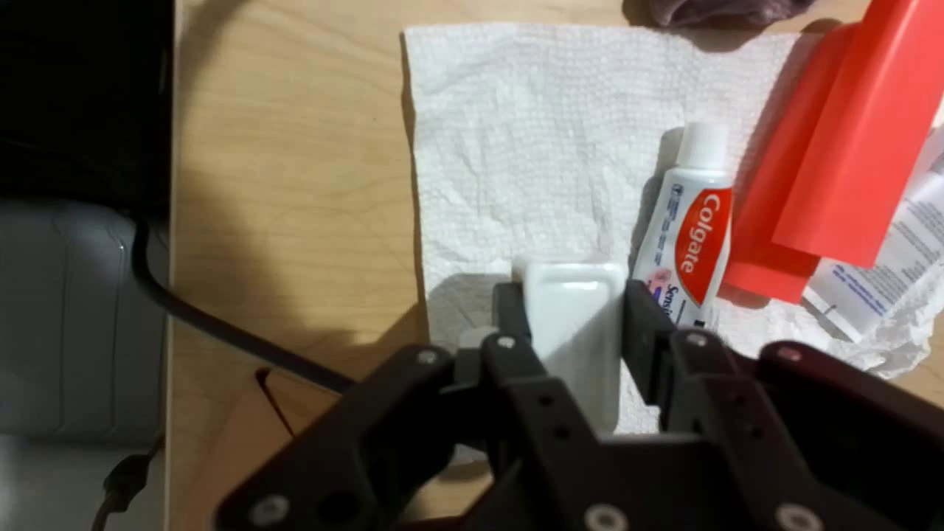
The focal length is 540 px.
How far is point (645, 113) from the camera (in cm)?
21.1
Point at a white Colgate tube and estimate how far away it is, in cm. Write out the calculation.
Pixel: (686, 242)
Endpoints: (654, 209), (729, 235)
Apparent size = √((729 - 654)² + (235 - 209)²) = 79 px
Actual size ≈ 2.8 cm
Distance from the camera = focal length × actual size / apparent size = 540 × 2.8 / 79 = 19.1 cm
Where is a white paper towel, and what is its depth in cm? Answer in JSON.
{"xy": [555, 105], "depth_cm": 20.4}
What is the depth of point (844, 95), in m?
0.191
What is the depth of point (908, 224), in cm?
22.1
